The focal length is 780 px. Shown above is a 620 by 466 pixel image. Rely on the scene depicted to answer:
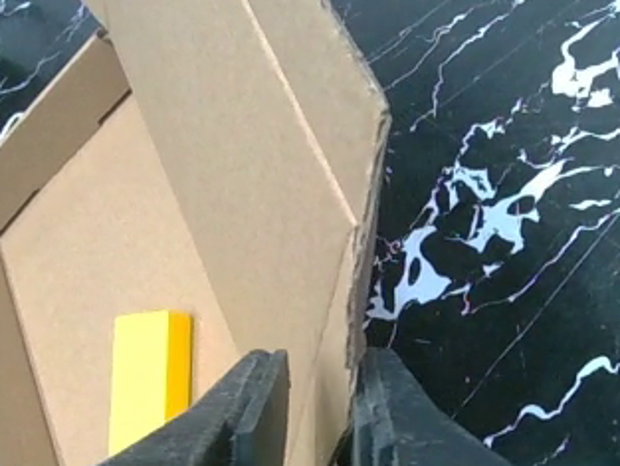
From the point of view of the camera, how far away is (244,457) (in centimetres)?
9.8

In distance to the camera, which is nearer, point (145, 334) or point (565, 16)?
point (565, 16)

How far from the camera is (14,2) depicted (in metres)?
0.553

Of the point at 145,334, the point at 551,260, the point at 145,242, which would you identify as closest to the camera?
the point at 551,260

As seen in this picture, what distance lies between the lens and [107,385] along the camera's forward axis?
0.327m

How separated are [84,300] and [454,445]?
0.288 m

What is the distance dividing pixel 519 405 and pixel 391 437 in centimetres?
14.4

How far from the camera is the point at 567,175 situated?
0.795 ft

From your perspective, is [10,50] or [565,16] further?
[10,50]

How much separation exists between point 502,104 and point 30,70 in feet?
1.122

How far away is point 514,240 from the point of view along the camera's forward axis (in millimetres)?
247

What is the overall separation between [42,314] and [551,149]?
0.246 m

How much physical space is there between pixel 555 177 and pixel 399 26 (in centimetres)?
10.2

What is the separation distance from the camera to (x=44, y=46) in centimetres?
50.2

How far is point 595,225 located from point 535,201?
0.022 m

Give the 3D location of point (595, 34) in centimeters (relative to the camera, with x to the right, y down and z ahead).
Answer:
(9.4, -6.5, 25.3)

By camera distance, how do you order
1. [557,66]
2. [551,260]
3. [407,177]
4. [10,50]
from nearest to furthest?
[551,260]
[557,66]
[407,177]
[10,50]

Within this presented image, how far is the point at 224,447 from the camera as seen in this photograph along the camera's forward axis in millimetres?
94

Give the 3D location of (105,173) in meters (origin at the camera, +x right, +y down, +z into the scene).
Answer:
(-0.095, -0.027, 0.372)

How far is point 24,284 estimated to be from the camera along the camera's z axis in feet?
1.274

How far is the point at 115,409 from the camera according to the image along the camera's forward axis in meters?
0.302

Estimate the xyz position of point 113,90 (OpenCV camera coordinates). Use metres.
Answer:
(-0.090, -0.065, 0.369)

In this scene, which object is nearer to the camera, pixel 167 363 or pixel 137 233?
pixel 167 363
